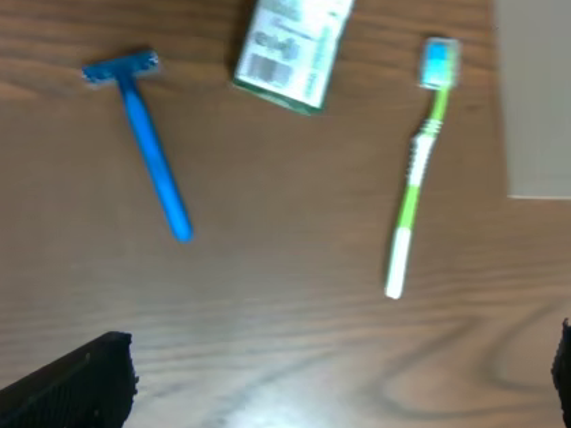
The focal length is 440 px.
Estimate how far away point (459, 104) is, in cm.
33.7
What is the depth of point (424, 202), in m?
0.33
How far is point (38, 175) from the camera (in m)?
0.25
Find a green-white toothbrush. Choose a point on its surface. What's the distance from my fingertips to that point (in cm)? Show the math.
Where the fingertips would meet: pixel (332, 352), depth ≈ 9.5 cm
Green-white toothbrush: pixel (443, 47), depth ≈ 32.0 cm
Forward = object depth - fingertip depth = 32.0 - 9.5 = 22.5 cm
Right of the fingertips ≈ 7.8 cm
Down from the fingertips ≈ -14.2 cm
Distance = √(forward² + right² + down²) = √(22.5² + 7.8² + (-14.2)²) = 27.7 cm
